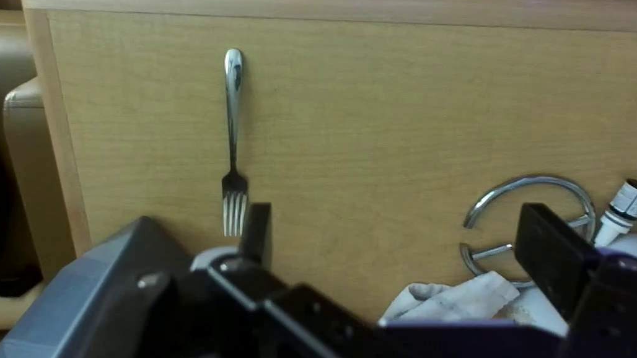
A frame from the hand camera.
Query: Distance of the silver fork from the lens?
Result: 401 millimeters
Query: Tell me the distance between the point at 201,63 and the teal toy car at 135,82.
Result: I can't tell, because I don't see any teal toy car.
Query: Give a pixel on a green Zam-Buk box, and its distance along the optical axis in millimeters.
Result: No green Zam-Buk box in view, so I can't say.
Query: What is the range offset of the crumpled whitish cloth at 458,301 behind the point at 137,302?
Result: 387 millimeters
